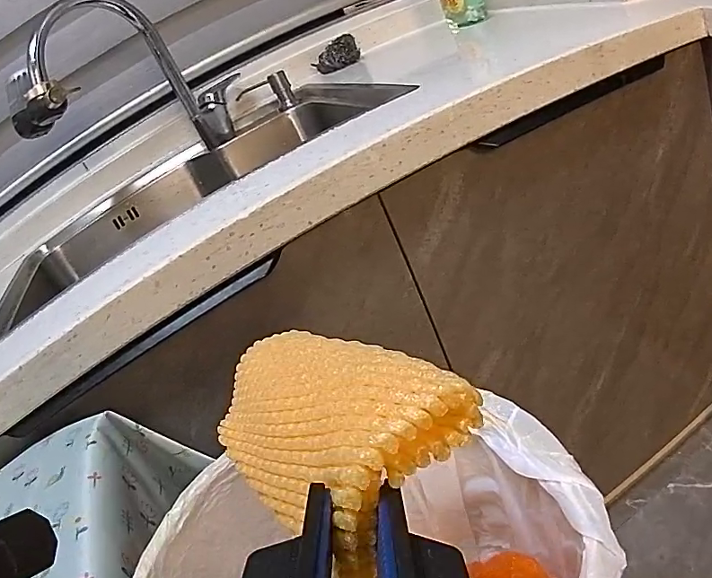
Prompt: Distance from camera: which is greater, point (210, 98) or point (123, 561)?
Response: point (210, 98)

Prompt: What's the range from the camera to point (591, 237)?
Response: roughly 61.5 centimeters

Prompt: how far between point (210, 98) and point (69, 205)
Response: roughly 31.7 centimeters

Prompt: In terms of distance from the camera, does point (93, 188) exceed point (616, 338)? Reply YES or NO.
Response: YES

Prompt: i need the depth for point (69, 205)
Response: roughly 89.2 centimeters

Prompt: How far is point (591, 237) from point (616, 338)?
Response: roughly 17.3 centimeters

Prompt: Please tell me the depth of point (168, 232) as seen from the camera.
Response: roughly 49.2 centimeters

